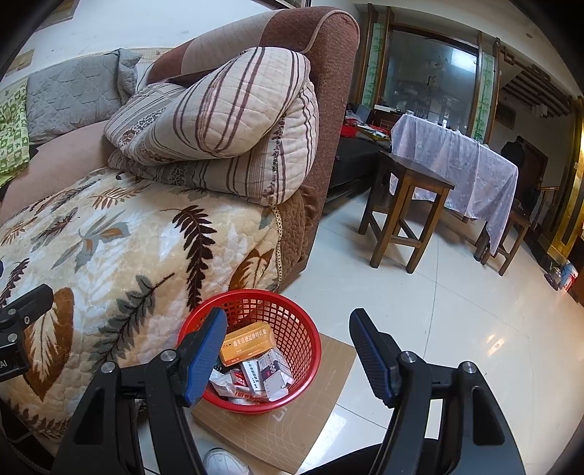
Seen from the camera, which is farther off, point 360,108 or point 373,229? Use a full sentence.
Answer: Seen from the camera, of point 360,108 and point 373,229 the further one is point 360,108.
What's the depth of point 454,118 in this frame? Use a full sentence.
Answer: Relative to the camera, point 454,118 sits at a depth of 69.8 inches.
Point 454,272 closer than point 360,340?
Answer: no
nearer the camera? point 330,205 or point 364,334
Use a full sentence.
Answer: Looking at point 330,205 and point 364,334, what sits nearer the lens is point 364,334.
